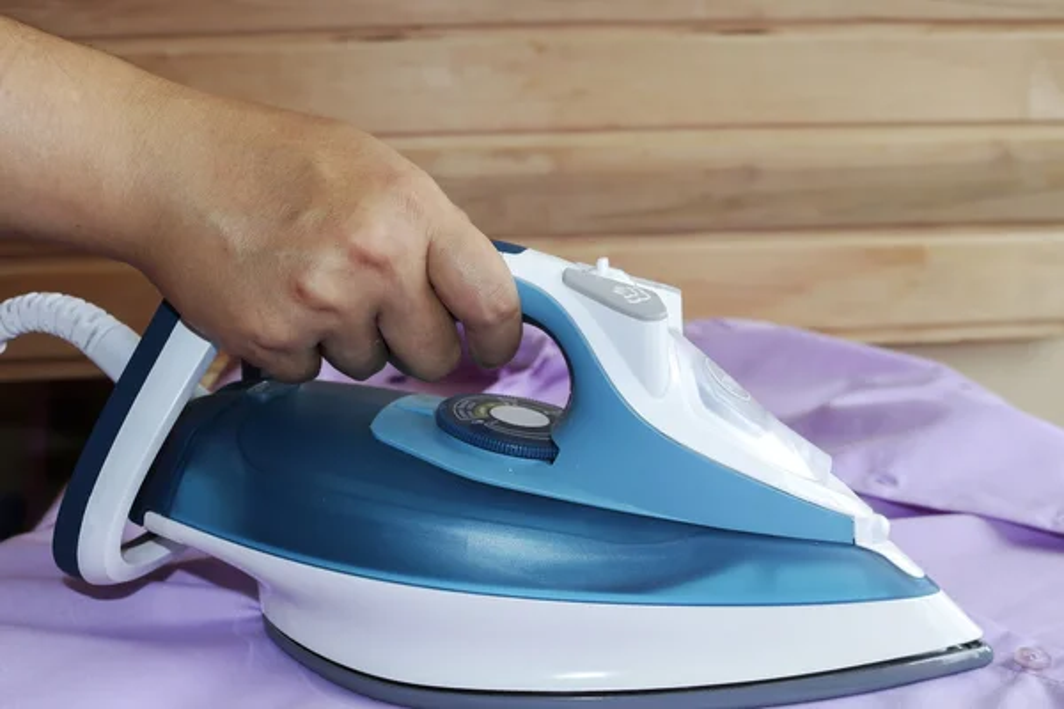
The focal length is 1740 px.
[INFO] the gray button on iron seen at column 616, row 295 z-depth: 0.52 m
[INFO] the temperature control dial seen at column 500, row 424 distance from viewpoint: 0.55 m
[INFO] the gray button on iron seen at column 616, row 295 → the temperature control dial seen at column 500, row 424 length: 0.06 m
